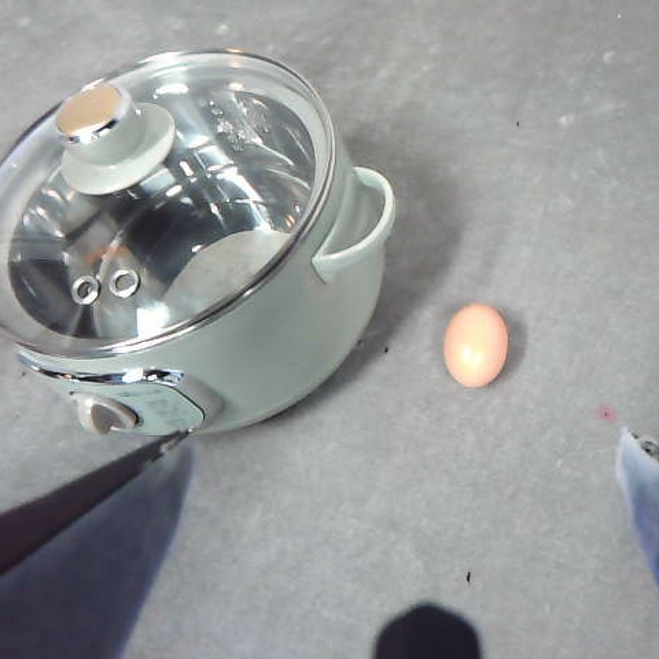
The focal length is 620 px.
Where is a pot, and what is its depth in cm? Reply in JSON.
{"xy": [181, 229], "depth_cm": 47.4}
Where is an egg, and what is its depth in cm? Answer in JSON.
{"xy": [474, 343], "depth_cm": 39.6}
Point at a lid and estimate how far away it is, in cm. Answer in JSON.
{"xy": [157, 195], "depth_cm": 45.0}
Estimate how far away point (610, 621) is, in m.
0.34
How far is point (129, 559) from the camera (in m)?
0.10
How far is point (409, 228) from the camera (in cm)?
49.6
